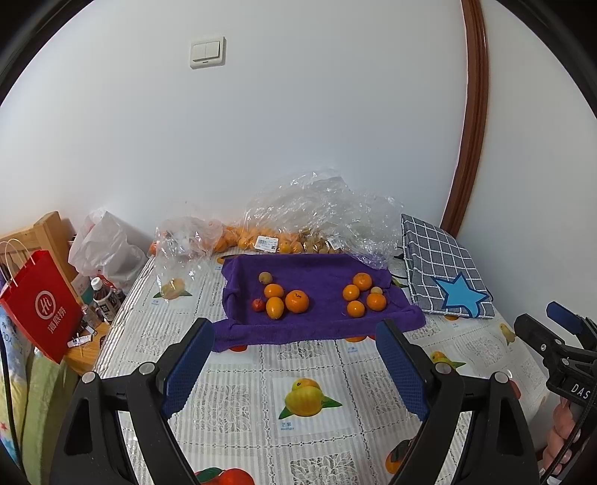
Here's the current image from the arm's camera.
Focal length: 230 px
the point at x=278, y=419 distance from lens = 248 mm
range to the point at x=423, y=304 = 418 mm
camera depth of the point at x=190, y=341 = 87 mm
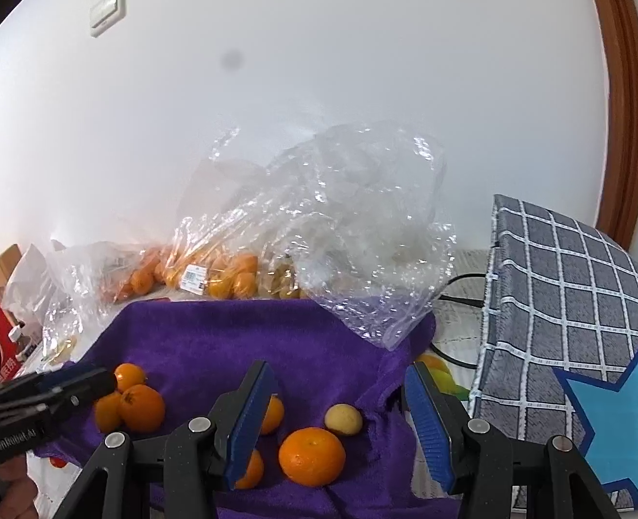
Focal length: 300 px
the point at x=260, y=400 distance from lens = 91 mm
range to the point at x=427, y=183 = 211 mm
camera depth of the point at x=235, y=112 = 382 mm
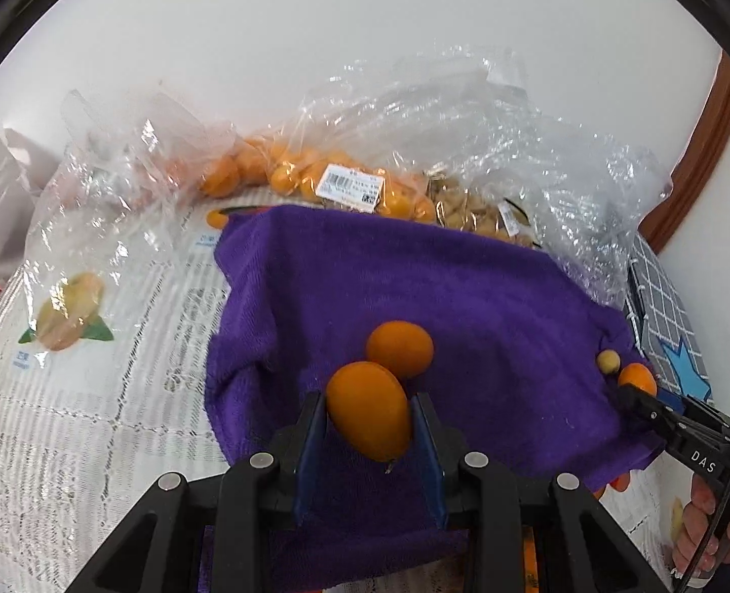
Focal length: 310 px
the point at x=488, y=317 distance from lens = 228 mm
range to the point at x=511, y=168 = 291 mm
camera depth of the point at x=231, y=303 = 149 mm
